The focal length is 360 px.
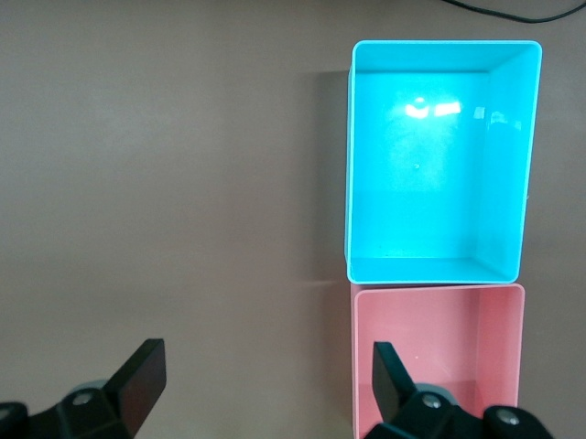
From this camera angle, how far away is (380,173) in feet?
1.871

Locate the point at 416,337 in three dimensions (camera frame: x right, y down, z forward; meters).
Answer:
(0.209, 0.201, 0.610)

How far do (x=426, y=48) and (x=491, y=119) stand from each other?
173 mm

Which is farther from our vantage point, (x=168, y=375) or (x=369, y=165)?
(x=168, y=375)

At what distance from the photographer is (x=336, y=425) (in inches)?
25.13

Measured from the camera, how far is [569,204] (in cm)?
57.5

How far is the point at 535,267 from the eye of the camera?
591 millimetres

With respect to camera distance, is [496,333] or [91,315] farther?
[91,315]

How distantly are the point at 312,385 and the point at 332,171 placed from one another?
1.238ft

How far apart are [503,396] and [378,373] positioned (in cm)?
54.9

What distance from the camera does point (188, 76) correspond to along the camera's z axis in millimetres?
548

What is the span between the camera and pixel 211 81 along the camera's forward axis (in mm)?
549

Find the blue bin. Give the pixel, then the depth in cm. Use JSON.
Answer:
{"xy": [439, 271], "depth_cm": 53.0}

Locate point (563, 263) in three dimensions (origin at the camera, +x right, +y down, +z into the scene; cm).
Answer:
(45.1, 7.2, 59.0)

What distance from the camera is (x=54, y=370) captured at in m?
0.624

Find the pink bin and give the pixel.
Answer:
(439,293)

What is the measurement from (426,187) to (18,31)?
0.678m

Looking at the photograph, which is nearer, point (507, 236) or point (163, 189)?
point (507, 236)

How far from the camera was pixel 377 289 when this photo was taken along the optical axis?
1.626ft
